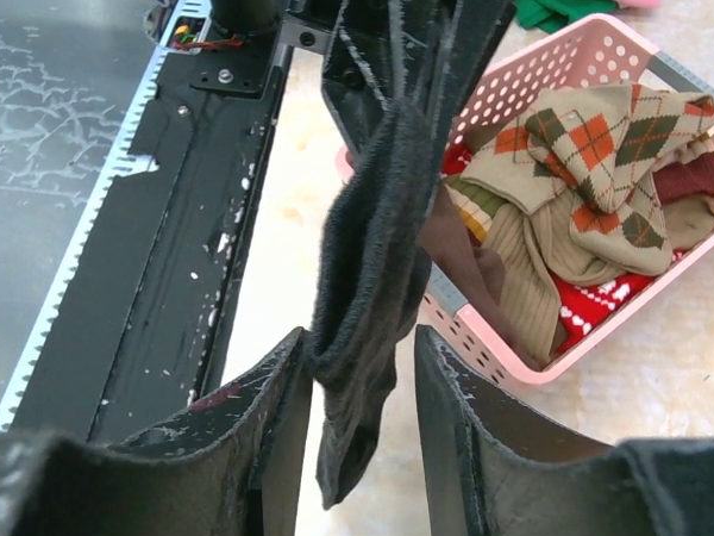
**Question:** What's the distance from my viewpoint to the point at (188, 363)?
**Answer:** approximately 37.5 centimetres

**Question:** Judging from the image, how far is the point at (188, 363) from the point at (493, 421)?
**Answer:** approximately 32.9 centimetres

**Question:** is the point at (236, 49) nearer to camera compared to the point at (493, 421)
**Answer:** no

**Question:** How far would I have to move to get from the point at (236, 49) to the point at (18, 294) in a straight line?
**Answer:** approximately 29.9 centimetres

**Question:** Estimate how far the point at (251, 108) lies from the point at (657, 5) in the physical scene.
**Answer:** approximately 48.1 centimetres

